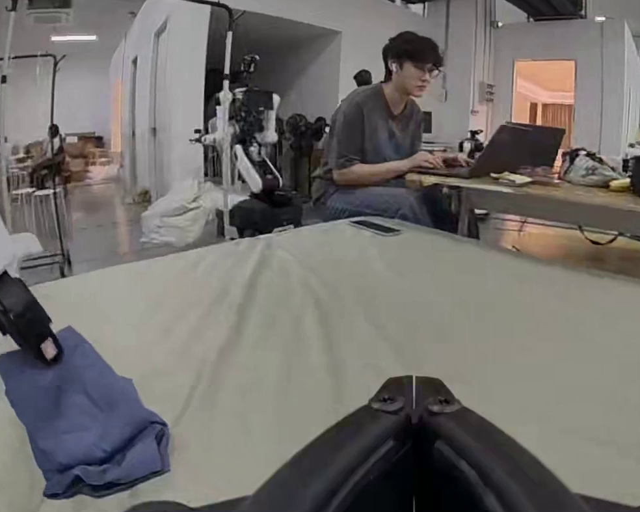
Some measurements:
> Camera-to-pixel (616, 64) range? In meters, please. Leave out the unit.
3.79
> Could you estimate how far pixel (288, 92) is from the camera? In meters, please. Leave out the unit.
5.43
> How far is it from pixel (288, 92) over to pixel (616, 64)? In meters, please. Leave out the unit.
5.22
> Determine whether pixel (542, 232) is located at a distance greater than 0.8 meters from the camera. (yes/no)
yes
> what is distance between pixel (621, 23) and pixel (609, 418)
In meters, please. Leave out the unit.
6.45
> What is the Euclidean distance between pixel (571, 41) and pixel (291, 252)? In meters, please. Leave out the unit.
6.14
